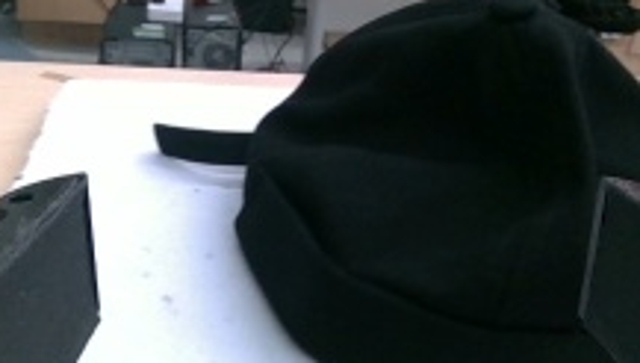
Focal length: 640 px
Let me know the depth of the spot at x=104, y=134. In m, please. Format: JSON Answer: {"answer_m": 0.345}
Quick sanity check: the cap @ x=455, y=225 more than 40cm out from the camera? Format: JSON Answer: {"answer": false}
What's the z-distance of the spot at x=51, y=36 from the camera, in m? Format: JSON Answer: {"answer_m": 2.450}
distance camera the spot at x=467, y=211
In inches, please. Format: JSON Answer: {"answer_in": 8.5}
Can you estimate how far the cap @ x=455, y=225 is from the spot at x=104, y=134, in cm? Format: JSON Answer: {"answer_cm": 21.4}
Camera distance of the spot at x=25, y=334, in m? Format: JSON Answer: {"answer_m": 0.077}
